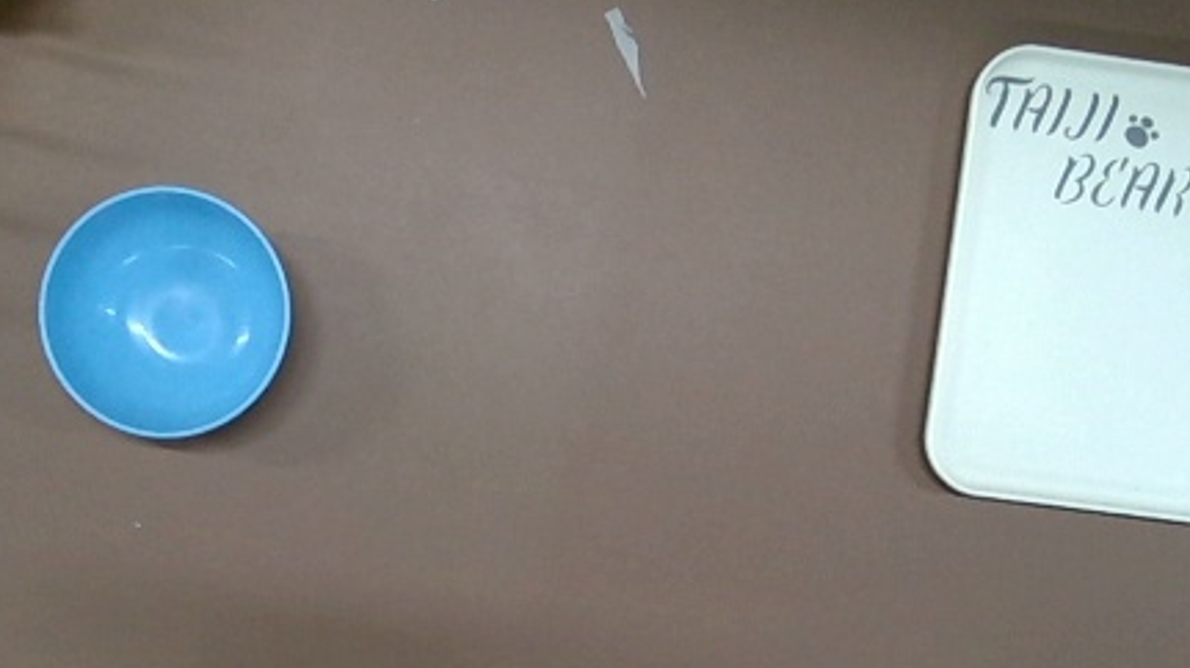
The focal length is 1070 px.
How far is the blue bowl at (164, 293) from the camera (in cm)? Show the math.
Physical size ~ 13.6 cm
Opposite edges: (164, 189), (164, 437)
Size in the image = 437 - 189 = 248 px
Distance = focal length * physical size / size in the image = 1070 * 13.6 / 248 = 58.7 cm
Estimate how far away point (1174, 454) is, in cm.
62.8
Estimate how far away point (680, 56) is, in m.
0.62
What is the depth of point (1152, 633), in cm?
63.4
